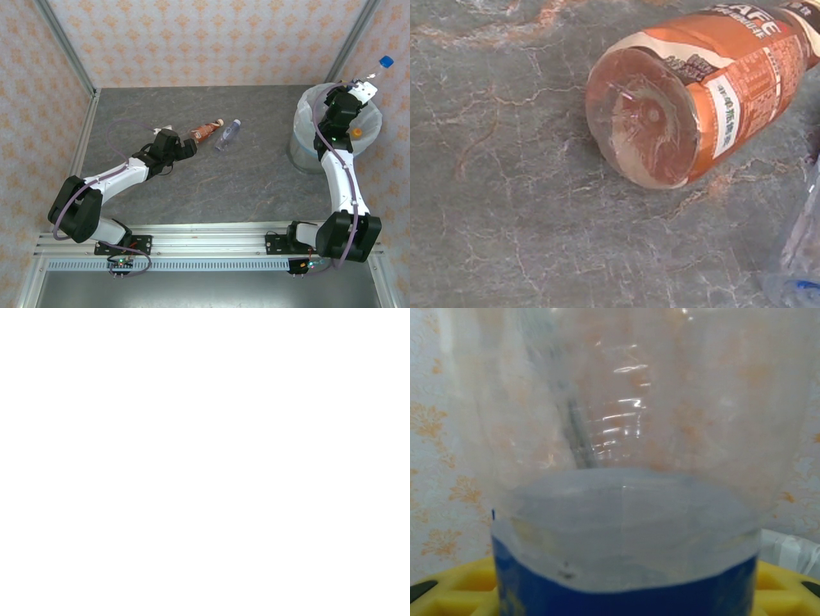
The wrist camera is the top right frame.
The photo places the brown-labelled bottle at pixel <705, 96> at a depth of 173 mm.
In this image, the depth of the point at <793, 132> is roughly 286 mm.
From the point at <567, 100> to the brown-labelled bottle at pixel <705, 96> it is 72 mm.
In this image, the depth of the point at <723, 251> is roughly 238 mm.
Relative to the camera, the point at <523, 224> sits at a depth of 196 mm.
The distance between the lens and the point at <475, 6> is 217 mm.
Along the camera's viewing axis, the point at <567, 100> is 223 mm out.
